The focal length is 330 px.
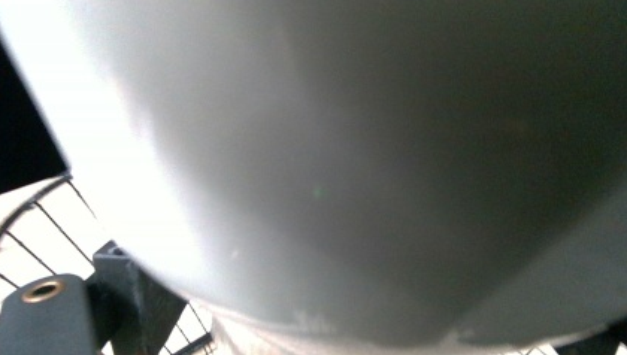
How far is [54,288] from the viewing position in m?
0.058

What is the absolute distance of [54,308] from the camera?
54 mm

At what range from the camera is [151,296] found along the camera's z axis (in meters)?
0.066

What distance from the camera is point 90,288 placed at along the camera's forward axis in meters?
0.060

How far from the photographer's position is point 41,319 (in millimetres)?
52

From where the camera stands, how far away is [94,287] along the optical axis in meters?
0.061

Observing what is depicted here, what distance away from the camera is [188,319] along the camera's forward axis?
9.79 inches

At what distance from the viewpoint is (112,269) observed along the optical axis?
0.201 ft
